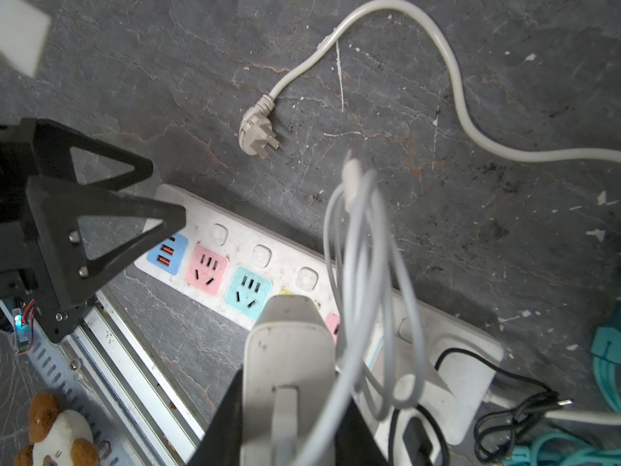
Operator: farther from camera: pixel <159, 296> than the charger located at <288, 343>? (Y/N)
Robot: Y
Operator: farther from camera: pixel <130, 409> than pixel <489, 234>? (Y/N)
Robot: Y
Operator: farther from camera: pixel <0, 414> than pixel <255, 200>? (Y/N)
Robot: Y
Operator: So how far away from us is pixel <158, 316> in this picture in inches?
Robot: Roughly 10.3 in
Operator: Tell me if pixel <181, 36> is nearer to the camera than 20 in. (Y/N)
Robot: Y
